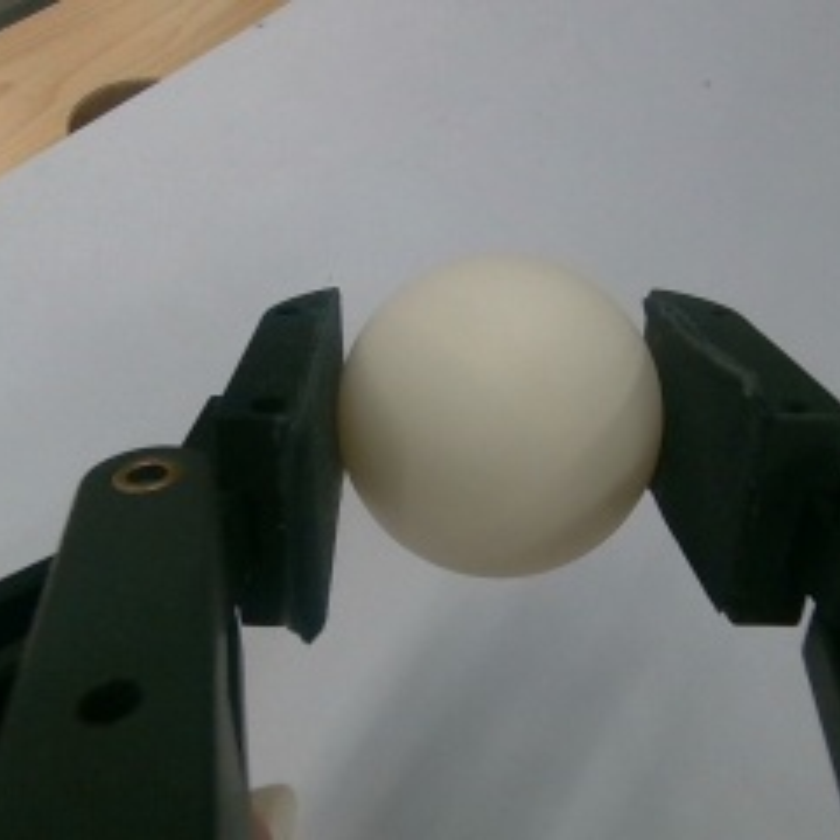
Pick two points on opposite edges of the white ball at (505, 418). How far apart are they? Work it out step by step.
Actual span ~ 4.3 cm
Edges: (341, 418), (659, 418)
Span in the image = 659 - 341 = 318 px
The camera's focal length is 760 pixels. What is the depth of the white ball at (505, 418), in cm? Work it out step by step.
Distance = focal length * actual span / span in the image = 760 * 4.3 / 318 = 10.3 cm
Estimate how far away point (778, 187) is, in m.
0.259
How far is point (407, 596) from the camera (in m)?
0.173
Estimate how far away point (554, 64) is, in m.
0.288
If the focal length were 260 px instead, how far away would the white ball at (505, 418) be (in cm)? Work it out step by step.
Distance = focal length * actual span / span in the image = 260 * 4.3 / 318 = 3.5 cm
